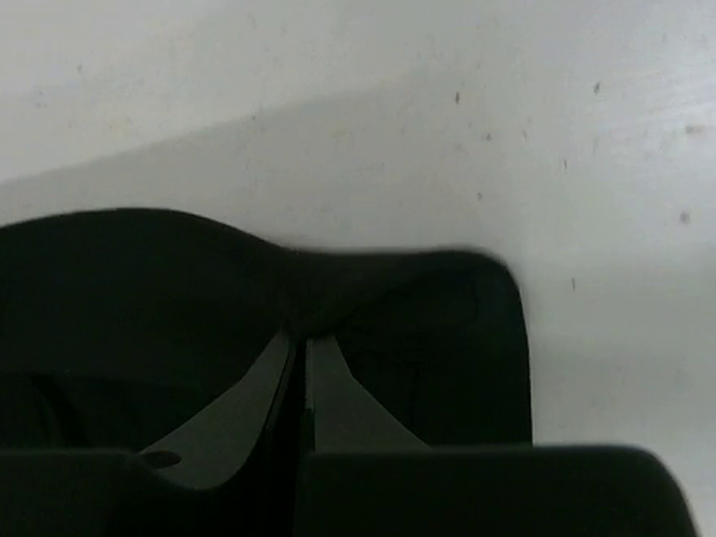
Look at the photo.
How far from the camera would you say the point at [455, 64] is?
256 mm
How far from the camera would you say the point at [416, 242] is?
271 mm
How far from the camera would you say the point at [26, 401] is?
403 mm
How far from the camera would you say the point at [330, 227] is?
290 mm
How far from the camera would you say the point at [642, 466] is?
35 mm
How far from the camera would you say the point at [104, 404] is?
366 mm
